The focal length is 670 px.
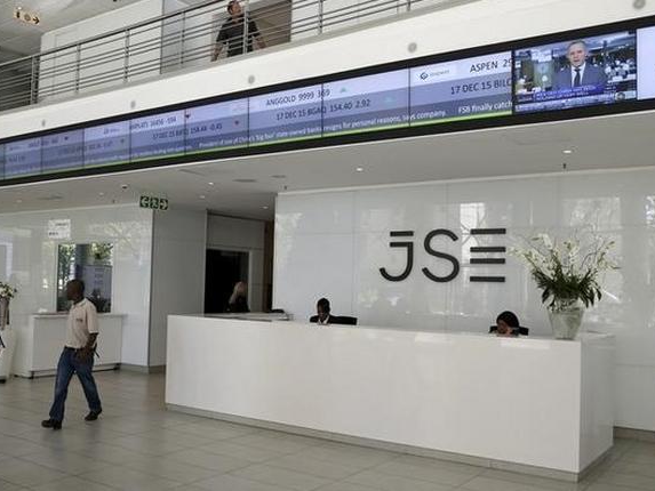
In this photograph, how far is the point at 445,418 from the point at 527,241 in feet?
9.97

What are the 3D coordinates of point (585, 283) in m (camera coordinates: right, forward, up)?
(2.30, 5.90, -0.34)

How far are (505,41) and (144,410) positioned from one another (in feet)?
20.3

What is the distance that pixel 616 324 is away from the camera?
7.71 m

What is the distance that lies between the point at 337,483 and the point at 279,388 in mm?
2032

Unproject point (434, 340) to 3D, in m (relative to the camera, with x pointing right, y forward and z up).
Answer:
(1.03, 6.37, -0.91)

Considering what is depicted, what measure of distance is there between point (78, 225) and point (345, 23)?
7.77 meters

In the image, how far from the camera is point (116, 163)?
9022 millimetres

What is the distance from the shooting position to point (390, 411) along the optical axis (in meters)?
6.60

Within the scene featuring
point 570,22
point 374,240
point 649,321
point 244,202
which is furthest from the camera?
point 244,202

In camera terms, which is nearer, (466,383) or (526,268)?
(466,383)

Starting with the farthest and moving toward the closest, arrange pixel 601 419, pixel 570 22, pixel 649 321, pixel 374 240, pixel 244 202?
pixel 244 202 > pixel 374 240 > pixel 649 321 > pixel 601 419 > pixel 570 22

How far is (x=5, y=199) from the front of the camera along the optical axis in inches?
506

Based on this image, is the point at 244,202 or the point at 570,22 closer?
the point at 570,22

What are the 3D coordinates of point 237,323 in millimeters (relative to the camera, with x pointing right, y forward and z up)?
(-1059, 7835, -919)

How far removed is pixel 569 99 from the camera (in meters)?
5.38

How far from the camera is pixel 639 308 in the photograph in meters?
7.61

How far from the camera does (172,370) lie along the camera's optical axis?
334 inches

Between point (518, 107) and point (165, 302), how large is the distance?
8.98 metres

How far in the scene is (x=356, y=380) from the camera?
22.4 feet

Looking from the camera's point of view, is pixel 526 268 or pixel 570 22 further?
pixel 526 268

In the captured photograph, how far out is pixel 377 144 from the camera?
665cm

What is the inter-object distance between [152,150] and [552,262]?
513 cm
